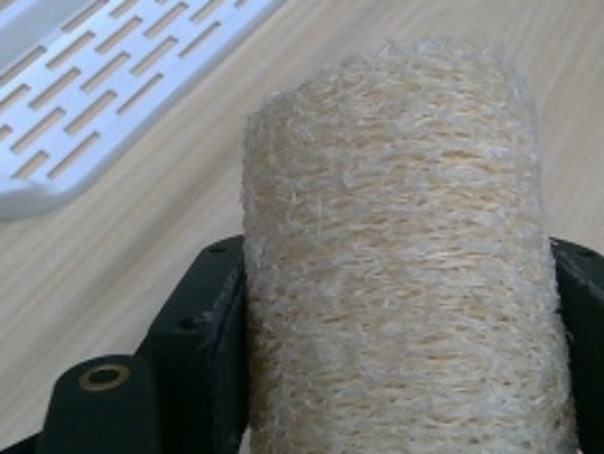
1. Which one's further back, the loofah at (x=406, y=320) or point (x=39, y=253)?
point (x=39, y=253)
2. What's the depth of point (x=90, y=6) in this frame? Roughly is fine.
22 cm
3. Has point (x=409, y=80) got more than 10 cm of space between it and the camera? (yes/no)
no
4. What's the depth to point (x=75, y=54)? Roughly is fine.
21 cm
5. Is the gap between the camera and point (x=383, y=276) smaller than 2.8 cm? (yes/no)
no
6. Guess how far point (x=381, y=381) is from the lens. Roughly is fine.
6 cm
